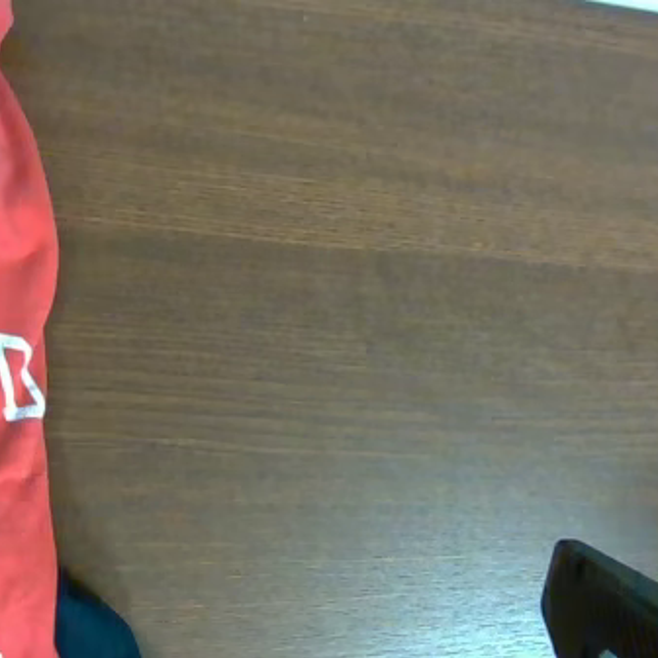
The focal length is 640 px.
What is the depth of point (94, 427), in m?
0.297
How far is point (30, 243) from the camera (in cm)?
27.3
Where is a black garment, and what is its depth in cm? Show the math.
Location: (94, 639)
Edges: (59, 657), (129, 631)
Size in pixels = √((129 - 59)² + (657 - 631)²) = 75 px
Actual size ≈ 3.2 cm
Distance = focal length × actual size / size in pixels = 640 × 3.2 / 75 = 27.3 cm
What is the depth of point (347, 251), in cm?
32.2
